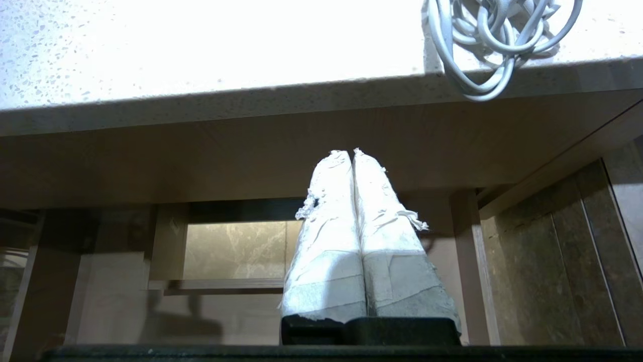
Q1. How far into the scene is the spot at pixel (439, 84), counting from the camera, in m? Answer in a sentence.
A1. The depth of the spot at pixel (439, 84) is 0.237 metres.

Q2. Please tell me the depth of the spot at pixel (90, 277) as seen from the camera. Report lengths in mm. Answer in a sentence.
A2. From the viewpoint of this photo, the spot at pixel (90, 277) is 777 millimetres away.

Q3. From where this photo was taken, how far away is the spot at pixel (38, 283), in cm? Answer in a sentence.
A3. In this image, the depth of the spot at pixel (38, 283) is roughly 68.6 centimetres.

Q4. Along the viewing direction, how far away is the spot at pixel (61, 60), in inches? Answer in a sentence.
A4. Seen from the camera, the spot at pixel (61, 60) lies at a depth of 10.8 inches.

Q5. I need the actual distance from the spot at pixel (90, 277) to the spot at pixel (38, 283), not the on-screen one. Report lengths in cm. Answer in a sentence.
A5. Measured in 3D, the distance from the spot at pixel (90, 277) to the spot at pixel (38, 283) is 10.2 centimetres.

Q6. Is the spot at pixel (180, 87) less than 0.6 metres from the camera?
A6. Yes

